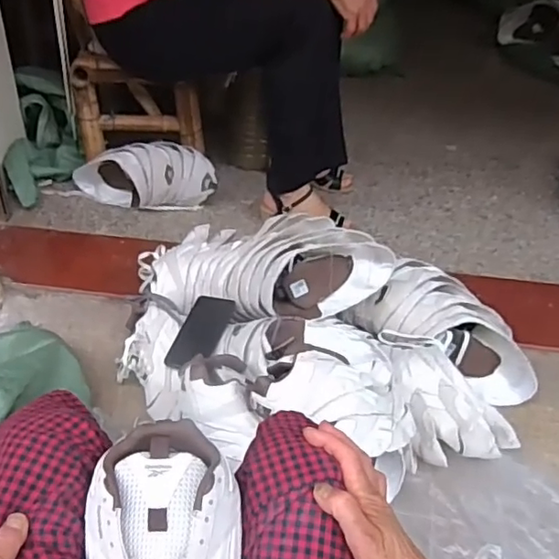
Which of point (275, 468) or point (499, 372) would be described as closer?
point (275, 468)

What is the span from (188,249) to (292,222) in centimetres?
19.4

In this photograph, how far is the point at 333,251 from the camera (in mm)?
971

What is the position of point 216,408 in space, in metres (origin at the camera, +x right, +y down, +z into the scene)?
(-0.091, 0.186, 0.776)

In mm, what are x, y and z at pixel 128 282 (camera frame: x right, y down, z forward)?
(-338, 12, 1229)

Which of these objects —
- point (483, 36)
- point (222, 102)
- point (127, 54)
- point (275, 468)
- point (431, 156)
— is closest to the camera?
point (275, 468)

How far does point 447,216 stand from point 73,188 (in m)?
0.93

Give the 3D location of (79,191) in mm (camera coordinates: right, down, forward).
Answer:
(-517, -214, 1443)

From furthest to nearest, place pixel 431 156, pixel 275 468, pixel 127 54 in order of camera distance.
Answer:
pixel 431 156 > pixel 127 54 > pixel 275 468

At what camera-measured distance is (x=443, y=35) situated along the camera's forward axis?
2.50m

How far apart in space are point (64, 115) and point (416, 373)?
45.16 inches

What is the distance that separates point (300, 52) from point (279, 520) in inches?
40.14

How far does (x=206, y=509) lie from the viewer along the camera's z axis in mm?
406

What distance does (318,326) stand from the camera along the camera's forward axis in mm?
968

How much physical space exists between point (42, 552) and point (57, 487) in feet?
0.18

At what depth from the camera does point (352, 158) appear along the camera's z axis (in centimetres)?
167.9

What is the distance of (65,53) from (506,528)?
1314 mm

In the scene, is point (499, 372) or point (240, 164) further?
point (240, 164)

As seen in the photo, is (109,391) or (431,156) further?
(431,156)

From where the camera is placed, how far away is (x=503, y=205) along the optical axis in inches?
62.30

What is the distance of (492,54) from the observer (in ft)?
7.99

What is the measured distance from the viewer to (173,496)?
0.41 meters

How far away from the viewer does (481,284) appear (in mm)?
1279
